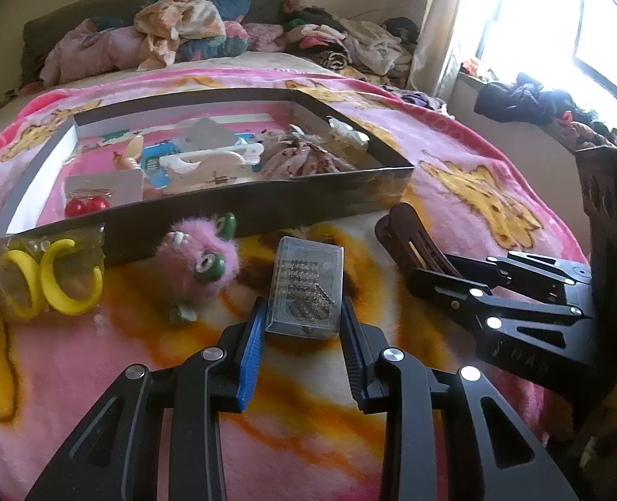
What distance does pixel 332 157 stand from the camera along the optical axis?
0.20 meters

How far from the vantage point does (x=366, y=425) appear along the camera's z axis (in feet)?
0.31

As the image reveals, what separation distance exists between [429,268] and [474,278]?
38 mm

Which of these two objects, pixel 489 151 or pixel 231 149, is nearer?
pixel 231 149

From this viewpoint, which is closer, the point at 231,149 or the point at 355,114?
the point at 231,149

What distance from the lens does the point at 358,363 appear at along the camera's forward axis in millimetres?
76

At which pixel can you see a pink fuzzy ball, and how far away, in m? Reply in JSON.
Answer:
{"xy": [200, 255], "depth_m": 0.099}

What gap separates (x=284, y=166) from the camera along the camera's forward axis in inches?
6.85

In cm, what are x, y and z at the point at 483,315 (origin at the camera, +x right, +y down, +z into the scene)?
(8.4, 3.2, 10.2)

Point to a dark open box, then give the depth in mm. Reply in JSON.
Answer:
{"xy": [260, 210], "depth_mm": 140}

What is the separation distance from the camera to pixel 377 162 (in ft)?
0.71

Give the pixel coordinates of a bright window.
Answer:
(556, 28)

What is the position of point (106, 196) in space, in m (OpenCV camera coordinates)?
(-0.125, -0.032, 0.124)

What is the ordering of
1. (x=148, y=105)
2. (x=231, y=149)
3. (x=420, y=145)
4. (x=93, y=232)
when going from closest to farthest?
(x=93, y=232), (x=231, y=149), (x=148, y=105), (x=420, y=145)

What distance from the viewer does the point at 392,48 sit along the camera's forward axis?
130.4cm

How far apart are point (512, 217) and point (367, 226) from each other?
24.6 centimetres

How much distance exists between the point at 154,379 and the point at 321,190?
12.9cm

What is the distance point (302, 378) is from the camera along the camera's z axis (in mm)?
107

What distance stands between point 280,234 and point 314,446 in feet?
0.39

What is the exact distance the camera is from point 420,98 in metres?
1.24
